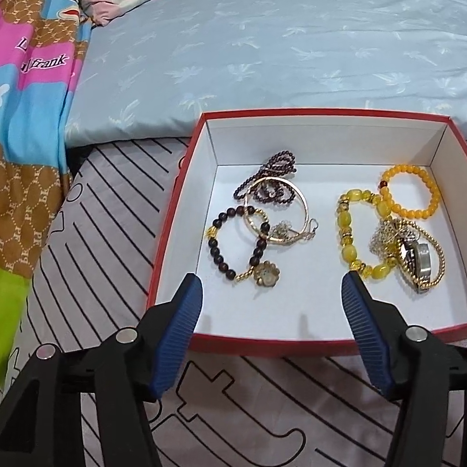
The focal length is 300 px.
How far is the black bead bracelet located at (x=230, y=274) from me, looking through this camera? ~21.2 centimeters
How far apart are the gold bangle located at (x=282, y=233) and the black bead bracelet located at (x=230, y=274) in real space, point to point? ~5.2 centimeters
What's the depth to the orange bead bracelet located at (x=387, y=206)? ~24.2 centimeters
